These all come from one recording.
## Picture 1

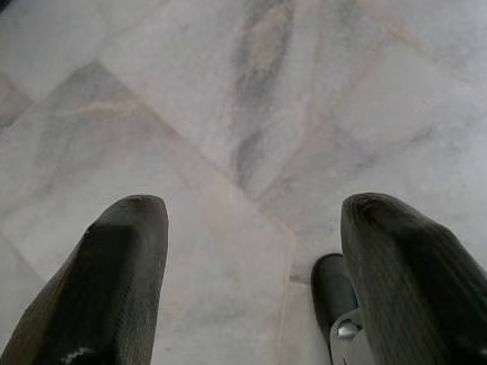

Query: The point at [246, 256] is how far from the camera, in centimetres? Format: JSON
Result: {"result_cm": 67.0}
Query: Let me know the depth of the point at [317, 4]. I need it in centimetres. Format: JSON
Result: {"result_cm": 69.2}
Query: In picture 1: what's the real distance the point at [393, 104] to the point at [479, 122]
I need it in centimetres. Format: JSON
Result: {"result_cm": 11.5}
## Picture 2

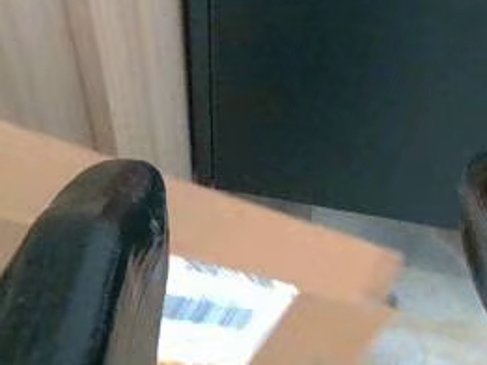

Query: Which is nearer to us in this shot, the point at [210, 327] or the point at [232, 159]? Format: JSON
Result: {"result": "point at [210, 327]"}
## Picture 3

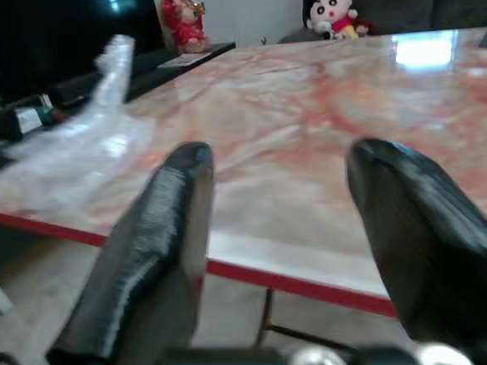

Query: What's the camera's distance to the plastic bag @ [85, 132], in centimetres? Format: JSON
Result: {"result_cm": 37.4}
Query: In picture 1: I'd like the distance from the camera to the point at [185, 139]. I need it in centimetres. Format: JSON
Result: {"result_cm": 70.3}
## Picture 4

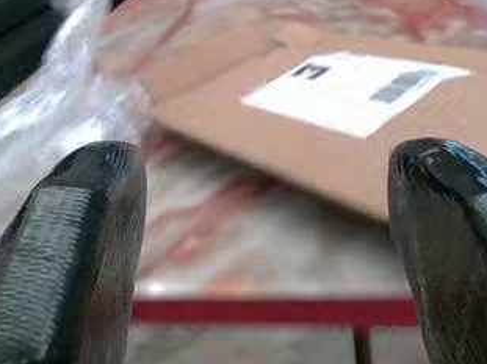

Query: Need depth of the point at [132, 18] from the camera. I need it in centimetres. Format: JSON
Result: {"result_cm": 74.4}
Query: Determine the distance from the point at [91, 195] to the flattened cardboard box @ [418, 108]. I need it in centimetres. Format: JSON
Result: {"result_cm": 27.4}
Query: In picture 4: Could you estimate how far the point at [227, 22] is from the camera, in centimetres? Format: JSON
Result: {"result_cm": 60.3}
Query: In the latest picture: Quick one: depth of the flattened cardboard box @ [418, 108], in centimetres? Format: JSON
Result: {"result_cm": 32.2}
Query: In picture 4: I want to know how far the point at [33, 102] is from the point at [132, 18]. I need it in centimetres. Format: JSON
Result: {"result_cm": 40.8}
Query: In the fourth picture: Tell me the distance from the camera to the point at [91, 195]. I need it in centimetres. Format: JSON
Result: {"result_cm": 7.2}
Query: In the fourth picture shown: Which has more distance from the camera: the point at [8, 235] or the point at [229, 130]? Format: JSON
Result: {"result": "point at [229, 130]"}
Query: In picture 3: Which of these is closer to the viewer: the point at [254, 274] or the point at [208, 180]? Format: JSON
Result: {"result": "point at [208, 180]"}
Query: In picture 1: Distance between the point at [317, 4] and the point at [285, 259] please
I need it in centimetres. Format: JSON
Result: {"result_cm": 38.6}
